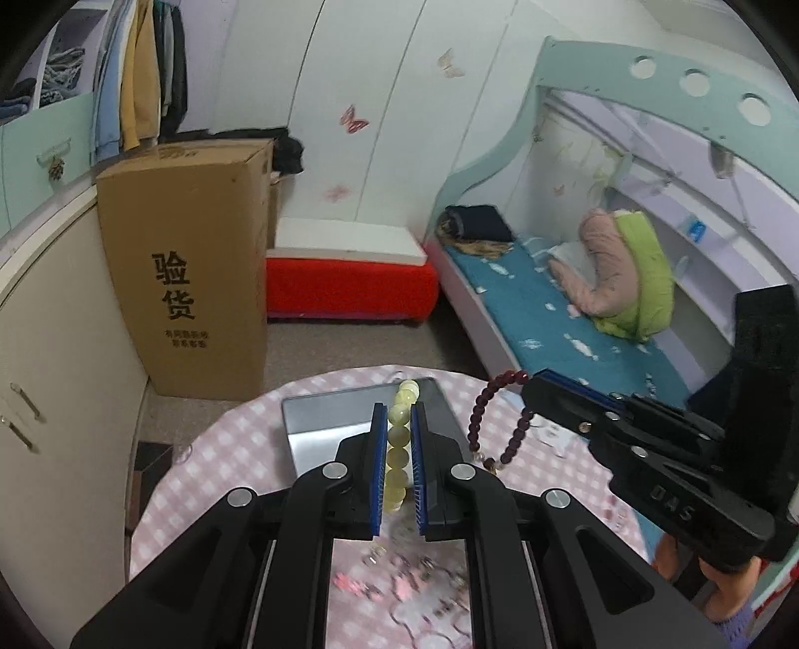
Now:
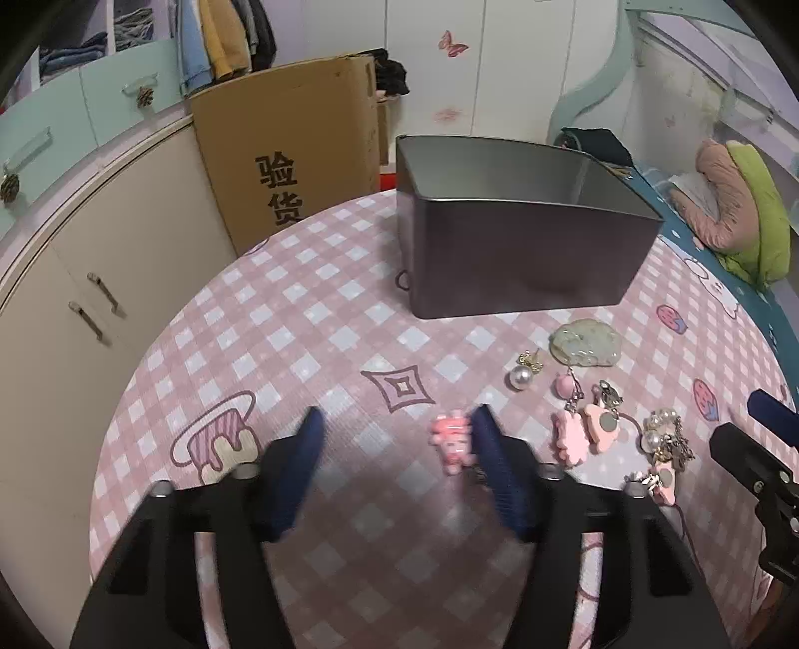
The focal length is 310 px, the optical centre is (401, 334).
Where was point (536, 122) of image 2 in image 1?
[421, 200]
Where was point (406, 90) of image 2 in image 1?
[300, 169]
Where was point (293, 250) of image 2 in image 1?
[214, 462]
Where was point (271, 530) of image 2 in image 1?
on the gripper
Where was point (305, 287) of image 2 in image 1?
hidden
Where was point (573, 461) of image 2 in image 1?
[405, 597]
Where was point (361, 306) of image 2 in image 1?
hidden
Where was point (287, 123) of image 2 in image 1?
[183, 225]
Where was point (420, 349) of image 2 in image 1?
hidden
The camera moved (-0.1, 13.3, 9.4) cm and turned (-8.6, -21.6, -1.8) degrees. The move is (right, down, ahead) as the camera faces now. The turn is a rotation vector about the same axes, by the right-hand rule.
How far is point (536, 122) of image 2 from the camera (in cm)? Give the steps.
In image 1: (421, 200)
Lens distortion: too large to triangulate
Depth by eye ≈ 109.3 cm
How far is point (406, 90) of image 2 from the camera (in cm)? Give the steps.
In image 1: (300, 169)
Lens distortion: too large to triangulate
Depth by eye ≈ 93.3 cm
